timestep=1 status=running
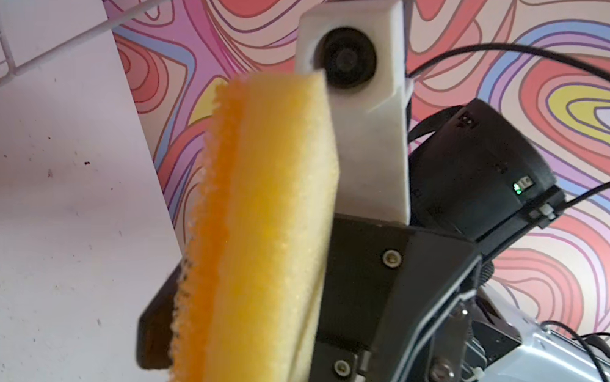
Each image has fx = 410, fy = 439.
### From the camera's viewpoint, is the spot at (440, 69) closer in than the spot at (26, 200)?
no

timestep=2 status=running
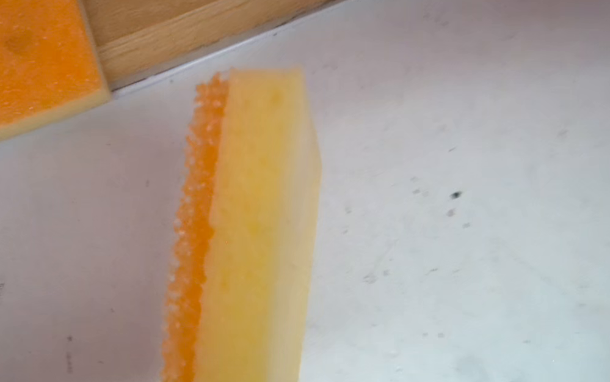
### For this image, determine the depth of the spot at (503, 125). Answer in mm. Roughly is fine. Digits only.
260

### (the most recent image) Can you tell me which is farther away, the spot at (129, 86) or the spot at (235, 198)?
spot at (129, 86)

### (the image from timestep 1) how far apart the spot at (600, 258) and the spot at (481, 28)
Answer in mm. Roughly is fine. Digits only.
377

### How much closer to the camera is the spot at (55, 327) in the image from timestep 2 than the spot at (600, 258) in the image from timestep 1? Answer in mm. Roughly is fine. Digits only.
556

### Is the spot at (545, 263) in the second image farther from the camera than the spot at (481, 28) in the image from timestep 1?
no

